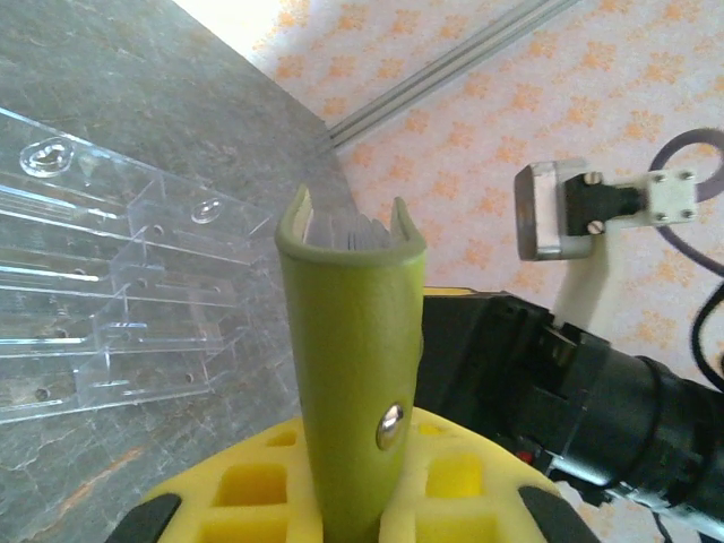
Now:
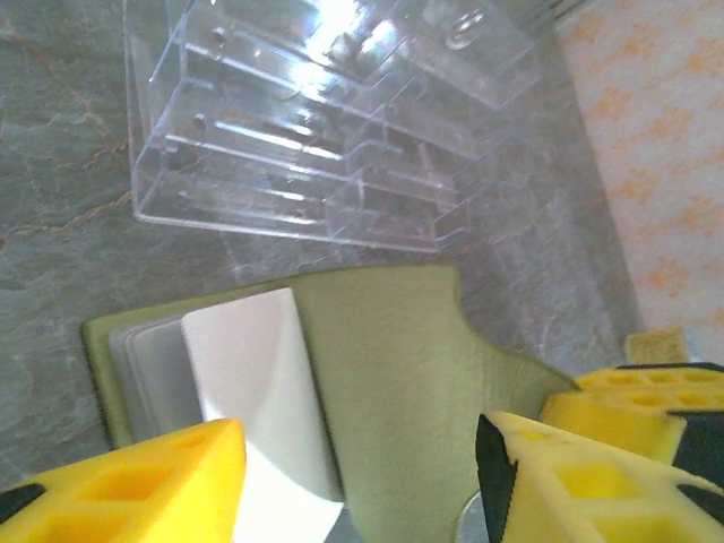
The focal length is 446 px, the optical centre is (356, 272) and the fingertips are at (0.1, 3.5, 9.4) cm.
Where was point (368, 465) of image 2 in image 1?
out of view
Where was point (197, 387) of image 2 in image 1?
out of view
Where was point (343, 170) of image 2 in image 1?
[92, 344]
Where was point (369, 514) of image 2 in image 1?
out of view
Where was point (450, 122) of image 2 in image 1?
[206, 279]
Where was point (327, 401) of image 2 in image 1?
out of view
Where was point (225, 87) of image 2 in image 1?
out of view
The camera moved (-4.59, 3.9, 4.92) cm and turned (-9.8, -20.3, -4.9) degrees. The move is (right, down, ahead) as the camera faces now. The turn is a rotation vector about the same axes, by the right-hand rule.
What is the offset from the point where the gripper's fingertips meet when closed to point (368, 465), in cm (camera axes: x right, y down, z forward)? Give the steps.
In image 1: out of view, so can't triangulate
Depth: about 16.6 cm
Right of the camera = (x - centre x) * depth / focal length = (368 - 356) * 16.6 / 446 = 0.4 cm
Down from the camera = (y - centre y) * depth / focal length = (465 - 272) * 16.6 / 446 = 7.2 cm
From the fingertips = (right, down, depth) - fingertips = (0.4, 7.2, 16.6) - (0.1, 3.5, 9.4) = (0.3, 3.7, 7.2) cm
Between the fingers? no
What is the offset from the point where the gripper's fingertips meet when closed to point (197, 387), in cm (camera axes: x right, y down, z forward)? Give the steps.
In image 1: out of view, so can't triangulate
Depth: about 13.8 cm
Right of the camera = (x - centre x) * depth / focal length = (197 - 356) * 13.8 / 446 = -4.9 cm
Down from the camera = (y - centre y) * depth / focal length = (387 - 272) * 13.8 / 446 = 3.6 cm
From the fingertips = (right, down, depth) - fingertips = (-4.9, 3.6, 13.8) - (0.1, 3.5, 9.4) = (-5.0, 0.1, 4.4) cm
Between the fingers? no
